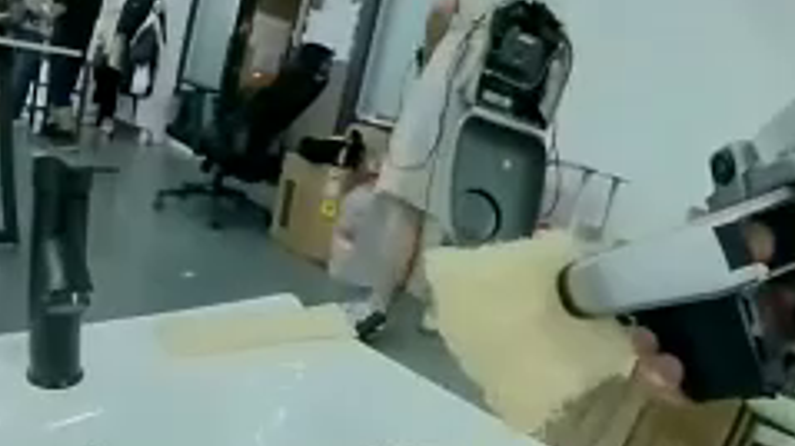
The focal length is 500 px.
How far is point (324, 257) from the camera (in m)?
2.40
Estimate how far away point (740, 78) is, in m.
1.92
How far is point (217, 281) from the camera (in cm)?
195.9
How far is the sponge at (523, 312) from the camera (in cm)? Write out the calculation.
Real span: about 7.3 cm
Edge pixels: (490, 246), (569, 400)
Apparent span = sqrt((569 - 490)^2 + (400 - 246)^2) = 173 px
Depth = focal length * real span / apparent span = 500 * 7.3 / 173 = 21.1 cm
